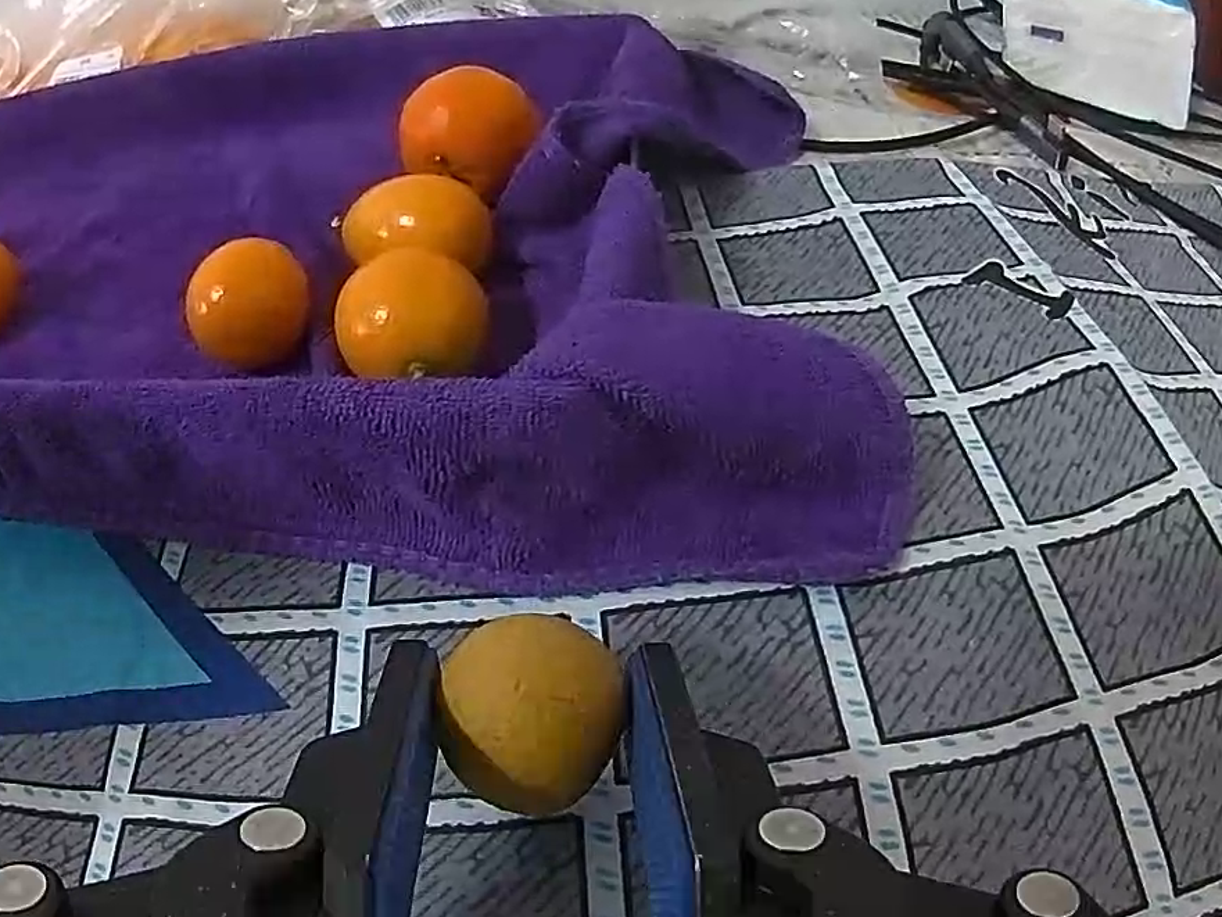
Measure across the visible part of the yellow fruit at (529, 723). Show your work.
Physical size ≈ 2.8 cm
Edges: (522, 815), (539, 613)
Size in pixels = sqrt((539 - 522)^2 + (815 - 613)^2) = 203 px
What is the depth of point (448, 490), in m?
0.146
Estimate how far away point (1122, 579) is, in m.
0.132
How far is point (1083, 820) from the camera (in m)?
0.104
